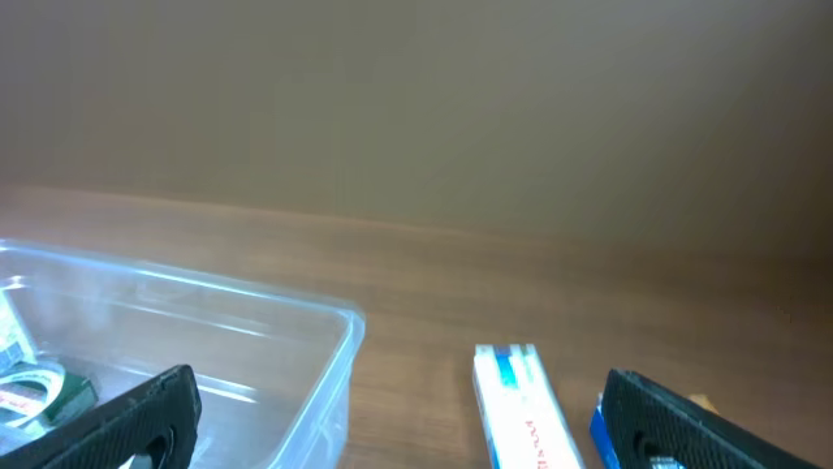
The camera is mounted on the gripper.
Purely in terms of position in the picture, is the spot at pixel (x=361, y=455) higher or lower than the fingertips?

lower

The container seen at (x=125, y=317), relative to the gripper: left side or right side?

left

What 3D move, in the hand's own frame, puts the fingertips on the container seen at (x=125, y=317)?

left: 23.2 cm, down: 13.0 cm, forward: 20.4 cm

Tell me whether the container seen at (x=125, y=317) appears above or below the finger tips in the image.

above

